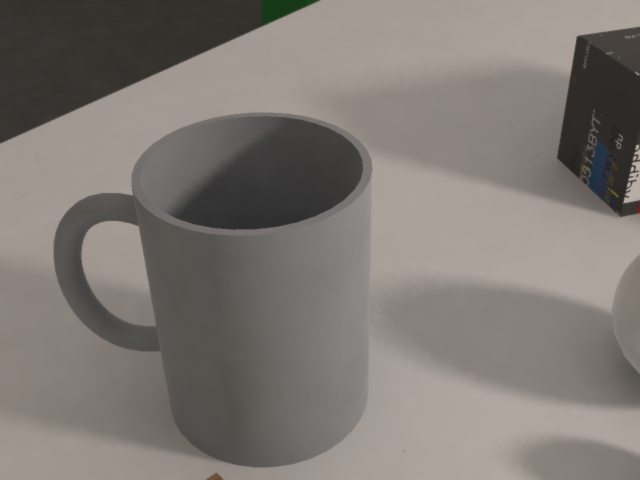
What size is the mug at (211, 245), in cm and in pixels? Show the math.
True span: about 12.2 cm
Opposite edges: (208, 454), (214, 118)
Span in pixels = sqrt((214 - 208)^2 + (454 - 118)^2) = 336 px
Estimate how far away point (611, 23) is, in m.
0.646
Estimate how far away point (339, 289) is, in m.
0.271
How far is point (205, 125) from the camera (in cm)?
30.3
